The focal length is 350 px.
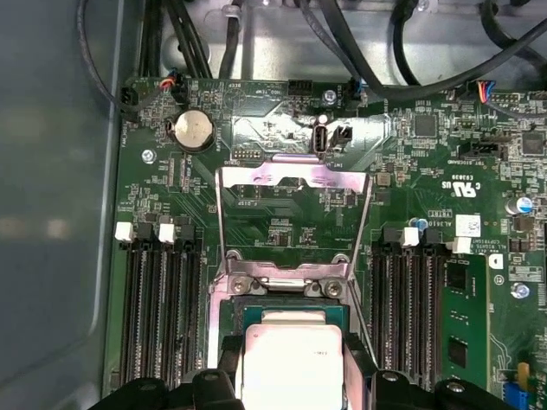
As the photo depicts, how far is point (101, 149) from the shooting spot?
16.9cm

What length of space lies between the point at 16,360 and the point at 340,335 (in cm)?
12.0

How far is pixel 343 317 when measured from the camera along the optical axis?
15.4 cm

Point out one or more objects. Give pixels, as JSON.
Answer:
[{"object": "cpu cover", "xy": [319, 176]}]

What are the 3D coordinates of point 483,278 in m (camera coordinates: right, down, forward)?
(0.089, 0.031, 0.144)

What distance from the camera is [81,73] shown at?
0.492 feet

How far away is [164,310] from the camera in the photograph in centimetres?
17.1

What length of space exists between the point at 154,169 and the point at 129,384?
0.110m

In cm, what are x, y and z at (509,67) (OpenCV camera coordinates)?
(13.7, -8.0, 19.9)

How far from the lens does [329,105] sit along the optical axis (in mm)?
184

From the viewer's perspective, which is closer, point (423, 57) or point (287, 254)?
point (287, 254)

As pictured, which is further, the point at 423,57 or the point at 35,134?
the point at 423,57

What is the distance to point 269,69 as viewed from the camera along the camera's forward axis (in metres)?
0.201

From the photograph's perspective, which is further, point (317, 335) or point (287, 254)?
point (287, 254)

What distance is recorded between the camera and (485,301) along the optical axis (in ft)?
0.469

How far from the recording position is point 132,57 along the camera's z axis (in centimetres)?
19.5

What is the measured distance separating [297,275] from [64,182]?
0.111 metres

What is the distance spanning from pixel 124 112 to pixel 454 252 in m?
0.174
